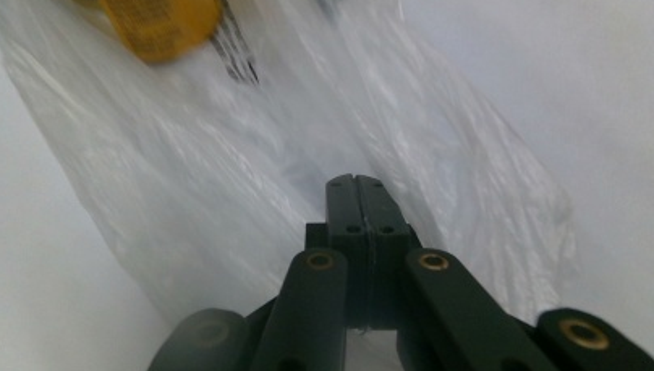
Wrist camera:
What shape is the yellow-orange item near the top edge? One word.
Cylindrical

Straight-line distance, pixel (400, 324) to pixel (91, 166)? Give it in cm. Return JSON.
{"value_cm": 11.3}

How far into the scene is the orange bottle near (157, 20), counting from the camera? Give it in cm. Return JSON.
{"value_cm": 13.7}

Can you tell if pixel (38, 222) is more than 30 cm away from the camera? Return JSON.
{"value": false}

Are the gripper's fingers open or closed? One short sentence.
The fingers are closed together.

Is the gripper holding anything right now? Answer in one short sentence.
No, there's nothing visible between its fingers.

Out of pixel (91, 166) and pixel (57, 5), which is closer in? Return JSON.
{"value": "pixel (91, 166)"}

